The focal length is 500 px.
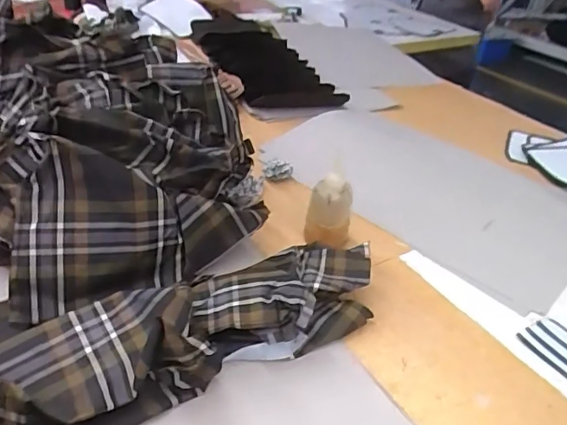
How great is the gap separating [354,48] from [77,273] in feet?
3.607

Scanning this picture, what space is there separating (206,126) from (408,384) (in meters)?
0.430

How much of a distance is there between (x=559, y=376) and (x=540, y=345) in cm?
4.4

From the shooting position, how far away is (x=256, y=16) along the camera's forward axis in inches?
63.42

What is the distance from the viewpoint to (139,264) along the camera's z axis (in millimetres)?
594

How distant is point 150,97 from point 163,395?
378 mm

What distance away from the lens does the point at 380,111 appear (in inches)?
45.53

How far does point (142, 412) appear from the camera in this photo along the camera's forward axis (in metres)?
0.470

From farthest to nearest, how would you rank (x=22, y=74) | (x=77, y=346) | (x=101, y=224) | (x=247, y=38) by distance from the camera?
(x=247, y=38) → (x=22, y=74) → (x=101, y=224) → (x=77, y=346)

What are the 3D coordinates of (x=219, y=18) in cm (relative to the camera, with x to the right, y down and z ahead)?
(-18.4, -56.1, 143.8)

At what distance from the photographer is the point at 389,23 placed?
1765 mm

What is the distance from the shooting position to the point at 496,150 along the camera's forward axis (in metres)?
1.172

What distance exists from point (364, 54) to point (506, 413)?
1116 millimetres

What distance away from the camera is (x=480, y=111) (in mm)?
1205

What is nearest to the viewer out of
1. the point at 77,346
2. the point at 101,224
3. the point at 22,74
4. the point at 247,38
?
the point at 77,346

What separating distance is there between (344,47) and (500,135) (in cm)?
50.8

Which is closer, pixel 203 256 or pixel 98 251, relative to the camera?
pixel 98 251

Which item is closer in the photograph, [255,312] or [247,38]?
[255,312]

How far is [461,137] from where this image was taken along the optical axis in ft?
3.870

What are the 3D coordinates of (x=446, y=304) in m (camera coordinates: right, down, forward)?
(0.216, 0.122, 0.661)

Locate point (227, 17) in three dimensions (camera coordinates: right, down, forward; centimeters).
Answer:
(-16.2, -56.7, 144.6)

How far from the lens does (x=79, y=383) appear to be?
48.9cm

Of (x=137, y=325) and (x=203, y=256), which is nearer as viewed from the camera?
(x=137, y=325)
